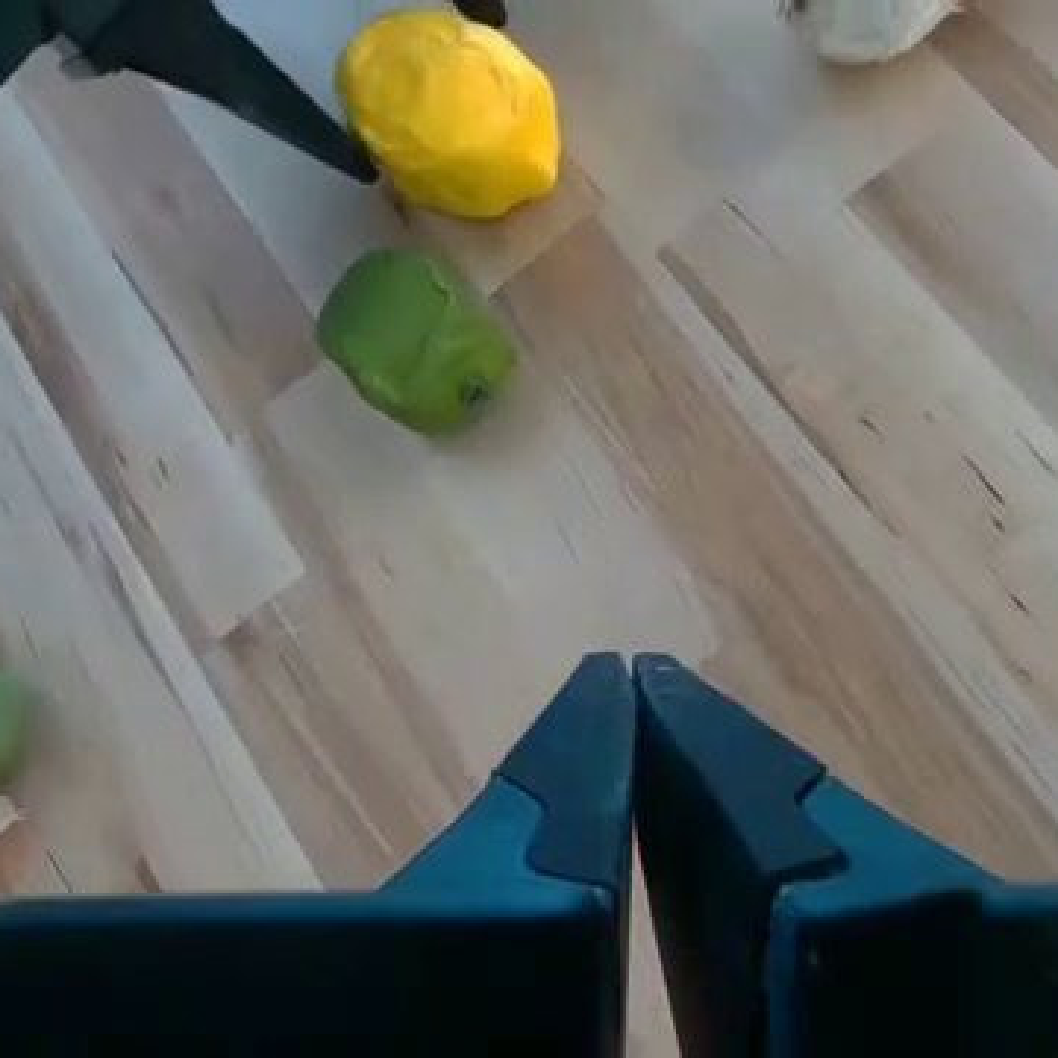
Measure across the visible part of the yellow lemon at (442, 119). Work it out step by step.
Physical size: about 4.6 cm
Edges: (383, 164), (526, 57)
Size in the image = sqrt((526 - 383)^2 + (164 - 57)^2) = 179 px
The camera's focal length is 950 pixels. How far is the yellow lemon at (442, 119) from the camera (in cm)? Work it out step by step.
Depth = focal length * physical size / size in the image = 950 * 4.6 / 179 = 24.4 cm
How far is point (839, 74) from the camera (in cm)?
25.5
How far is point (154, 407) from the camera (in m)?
0.30
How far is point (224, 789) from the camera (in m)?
0.27
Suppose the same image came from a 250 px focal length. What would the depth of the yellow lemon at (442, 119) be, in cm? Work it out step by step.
Depth = focal length * physical size / size in the image = 250 * 4.6 / 179 = 6.4 cm
